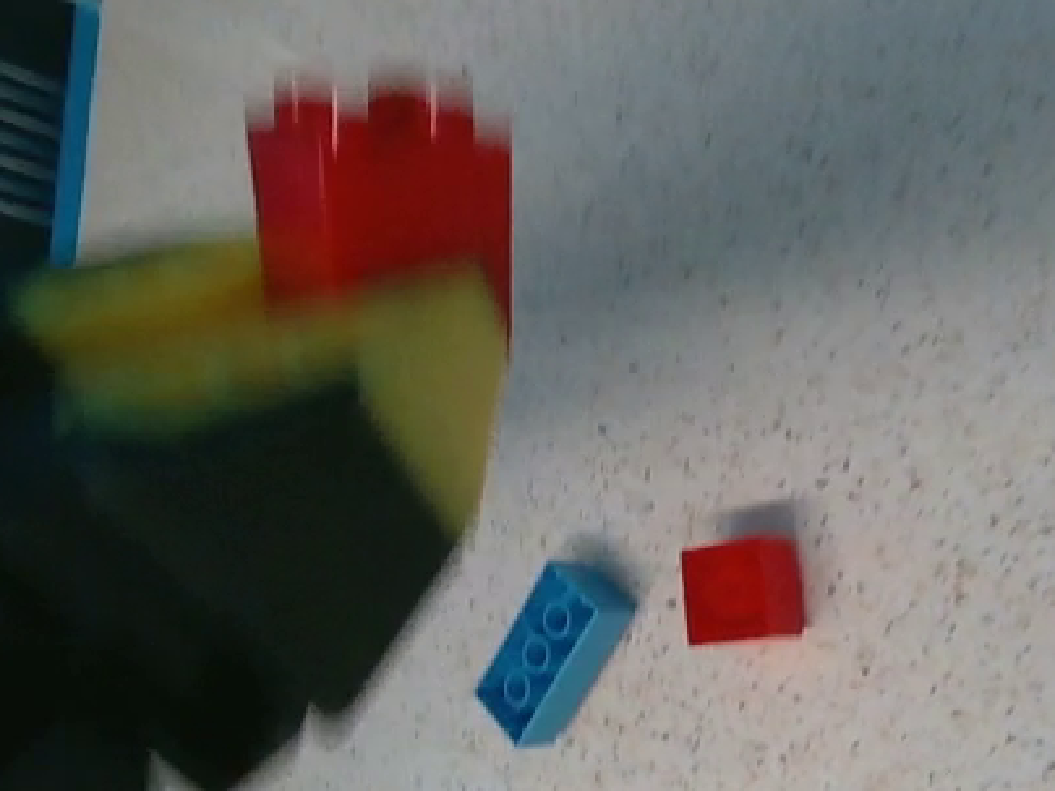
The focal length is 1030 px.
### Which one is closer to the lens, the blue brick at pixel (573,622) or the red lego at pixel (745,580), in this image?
The red lego.

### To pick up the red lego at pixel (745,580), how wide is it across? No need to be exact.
Roughly 4 centimeters.

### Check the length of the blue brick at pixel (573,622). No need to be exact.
Roughly 7 centimeters.

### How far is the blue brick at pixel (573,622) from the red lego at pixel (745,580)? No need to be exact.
Roughly 8 centimeters.

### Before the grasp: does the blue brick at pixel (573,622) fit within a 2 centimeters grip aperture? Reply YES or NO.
NO.

